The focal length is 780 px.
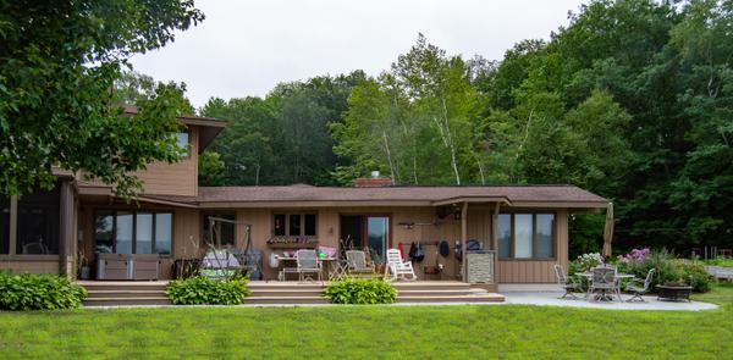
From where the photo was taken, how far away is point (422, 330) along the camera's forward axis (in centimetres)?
1195

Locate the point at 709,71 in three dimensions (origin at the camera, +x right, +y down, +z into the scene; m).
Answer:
(14.26, -4.52, 32.66)

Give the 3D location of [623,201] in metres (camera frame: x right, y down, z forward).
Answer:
(11.31, 0.97, 34.53)

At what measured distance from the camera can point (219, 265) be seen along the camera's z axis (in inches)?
637

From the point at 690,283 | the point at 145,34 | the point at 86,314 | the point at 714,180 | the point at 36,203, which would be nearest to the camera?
the point at 145,34

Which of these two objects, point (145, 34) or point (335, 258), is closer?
point (145, 34)

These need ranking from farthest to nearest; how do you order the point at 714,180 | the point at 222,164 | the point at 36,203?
the point at 222,164 → the point at 714,180 → the point at 36,203

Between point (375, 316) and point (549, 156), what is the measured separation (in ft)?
68.0

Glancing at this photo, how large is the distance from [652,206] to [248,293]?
24.5 meters

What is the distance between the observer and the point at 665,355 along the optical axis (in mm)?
10672

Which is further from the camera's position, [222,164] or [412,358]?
[222,164]

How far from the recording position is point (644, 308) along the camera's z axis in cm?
1471

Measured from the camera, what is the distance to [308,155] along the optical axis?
45812mm

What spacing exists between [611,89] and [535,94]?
4.57 m

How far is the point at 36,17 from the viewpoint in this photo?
830 cm

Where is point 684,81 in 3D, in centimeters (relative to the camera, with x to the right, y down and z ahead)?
(1381, -429, 3406)

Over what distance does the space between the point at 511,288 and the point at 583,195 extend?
299 centimetres

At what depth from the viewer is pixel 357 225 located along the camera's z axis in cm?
1983

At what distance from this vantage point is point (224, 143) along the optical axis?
44.8 meters

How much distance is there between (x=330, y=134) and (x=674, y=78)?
20.0m

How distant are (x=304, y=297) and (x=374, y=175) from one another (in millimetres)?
7850

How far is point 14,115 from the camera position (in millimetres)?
8055

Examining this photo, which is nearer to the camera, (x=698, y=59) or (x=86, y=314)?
(x=86, y=314)
